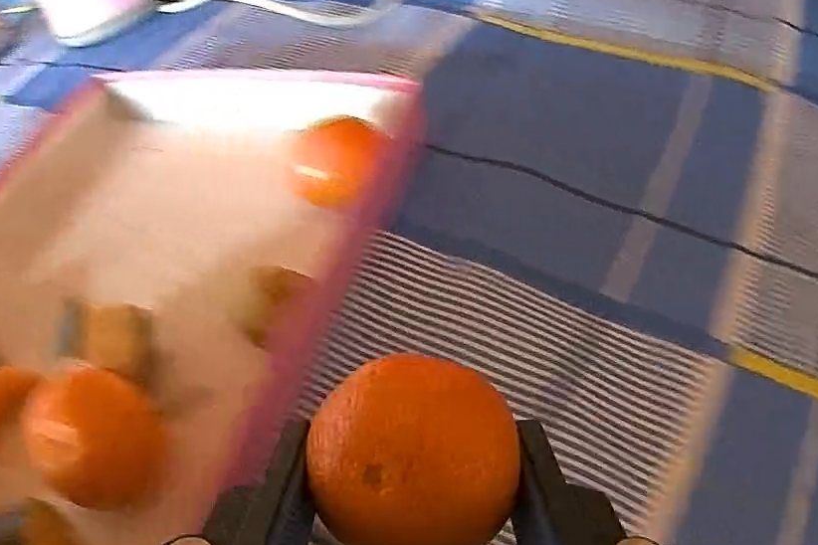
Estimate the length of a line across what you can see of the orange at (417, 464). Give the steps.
Real size ≈ 3.7 cm
Edge pixels: (307, 437), (517, 489)
Apparent size = √((517 - 307)² + (489 - 437)²) = 216 px
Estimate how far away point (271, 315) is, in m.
0.191
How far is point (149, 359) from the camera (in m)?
0.196
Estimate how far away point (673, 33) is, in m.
0.284
